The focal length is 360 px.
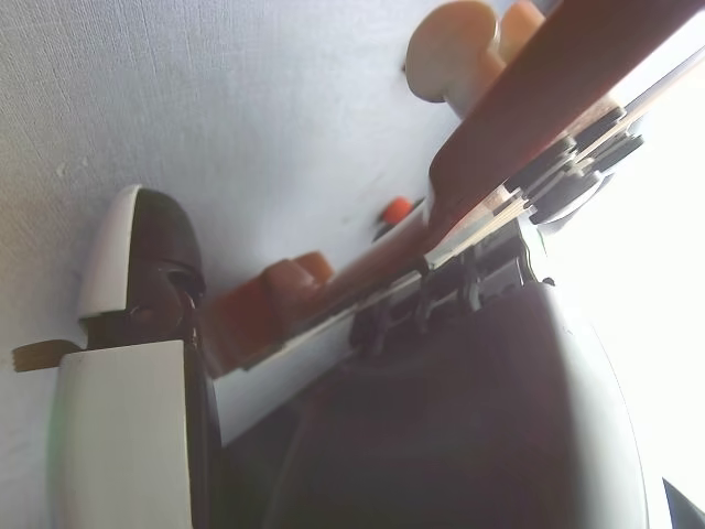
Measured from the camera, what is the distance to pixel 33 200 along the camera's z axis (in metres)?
0.12

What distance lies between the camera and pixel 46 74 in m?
0.10

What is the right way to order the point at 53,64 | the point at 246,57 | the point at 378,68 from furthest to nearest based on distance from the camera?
the point at 378,68 > the point at 246,57 > the point at 53,64

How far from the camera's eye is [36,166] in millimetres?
118

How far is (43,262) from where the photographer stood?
144 millimetres

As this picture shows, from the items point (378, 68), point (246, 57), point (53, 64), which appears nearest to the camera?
point (53, 64)

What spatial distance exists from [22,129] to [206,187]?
7.3cm

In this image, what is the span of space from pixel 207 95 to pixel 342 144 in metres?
0.09

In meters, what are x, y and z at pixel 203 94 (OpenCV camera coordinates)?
(-0.068, -0.073, 0.141)

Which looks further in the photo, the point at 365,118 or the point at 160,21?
the point at 365,118

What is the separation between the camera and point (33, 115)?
107 mm

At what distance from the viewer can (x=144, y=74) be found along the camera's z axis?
0.12m

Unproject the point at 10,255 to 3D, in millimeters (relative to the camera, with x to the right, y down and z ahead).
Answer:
(-137, -10, 132)

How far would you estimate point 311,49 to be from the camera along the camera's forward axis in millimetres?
159

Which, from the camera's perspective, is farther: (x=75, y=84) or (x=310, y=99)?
(x=310, y=99)

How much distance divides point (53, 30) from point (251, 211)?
0.390 feet

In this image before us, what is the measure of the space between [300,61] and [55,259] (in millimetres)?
133

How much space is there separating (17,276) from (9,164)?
5.2cm

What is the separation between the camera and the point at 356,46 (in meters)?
0.17

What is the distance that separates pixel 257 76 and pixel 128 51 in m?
0.05

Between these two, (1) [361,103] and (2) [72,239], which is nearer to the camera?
(2) [72,239]

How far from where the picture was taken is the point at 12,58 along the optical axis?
95mm

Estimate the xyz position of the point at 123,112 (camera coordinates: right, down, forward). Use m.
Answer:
(-0.088, -0.059, 0.125)
